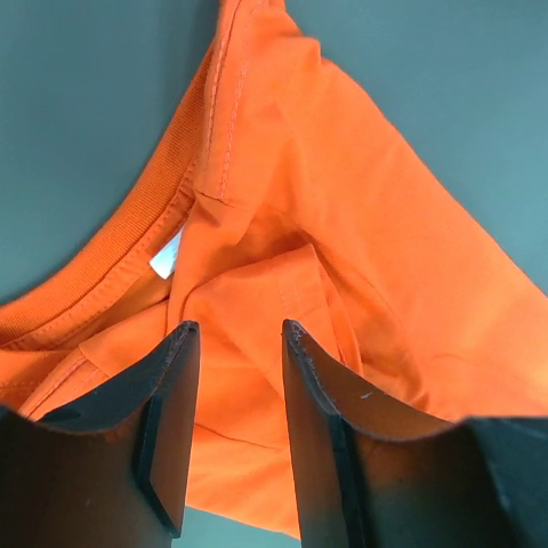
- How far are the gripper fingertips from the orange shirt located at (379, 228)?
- Straight-line range from the fingertips to the orange shirt located at (379, 228): 0.100 m.
